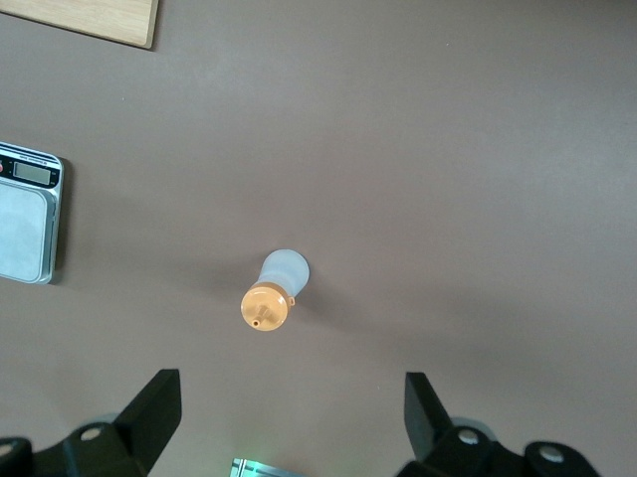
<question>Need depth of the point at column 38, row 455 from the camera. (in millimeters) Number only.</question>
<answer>104</answer>
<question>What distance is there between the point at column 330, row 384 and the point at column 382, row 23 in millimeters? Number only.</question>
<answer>536</answer>
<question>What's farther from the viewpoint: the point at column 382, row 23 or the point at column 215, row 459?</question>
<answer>point at column 215, row 459</answer>
